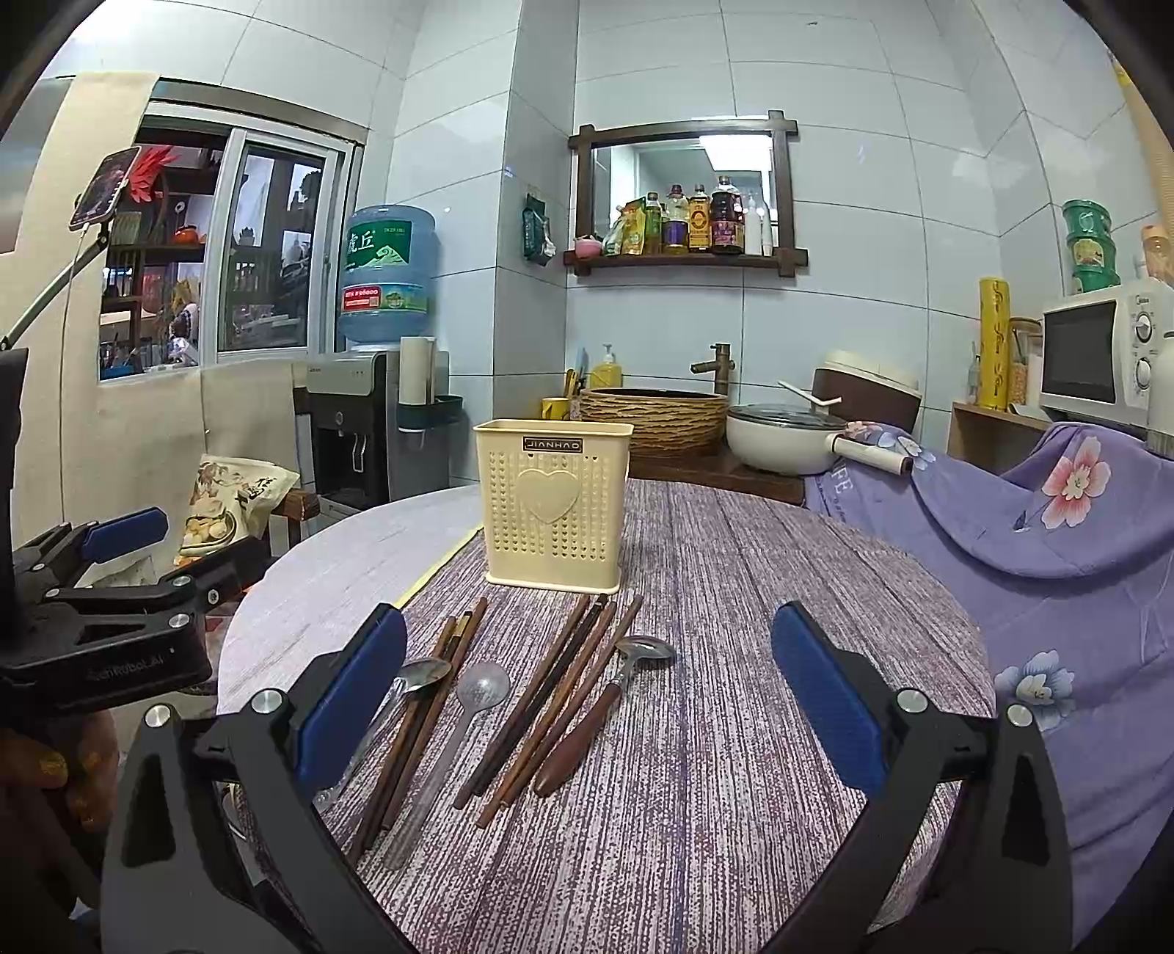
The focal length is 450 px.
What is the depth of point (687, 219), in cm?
117.4
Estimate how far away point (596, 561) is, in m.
0.417
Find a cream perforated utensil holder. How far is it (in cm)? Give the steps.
Pixel: (552, 478)
Endpoints: (482, 499), (623, 509)
Apparent size = sqrt((623 - 482)^2 + (509 - 499)^2) = 141 px
Real size ≈ 13.1 cm
Depth = focal length * real size / apparent size = 450 * 13.1 / 141 = 41.8 cm
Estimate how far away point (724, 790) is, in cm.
19.2
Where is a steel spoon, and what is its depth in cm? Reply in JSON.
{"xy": [483, 687], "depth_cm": 26.8}
